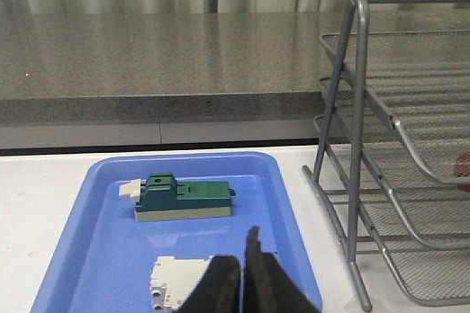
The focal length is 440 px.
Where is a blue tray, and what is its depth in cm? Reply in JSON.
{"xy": [92, 303], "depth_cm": 43.7}
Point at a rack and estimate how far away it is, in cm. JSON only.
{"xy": [430, 110], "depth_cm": 46.9}
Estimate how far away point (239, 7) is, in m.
1.20
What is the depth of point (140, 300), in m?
0.44
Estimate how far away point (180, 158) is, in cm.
63.3
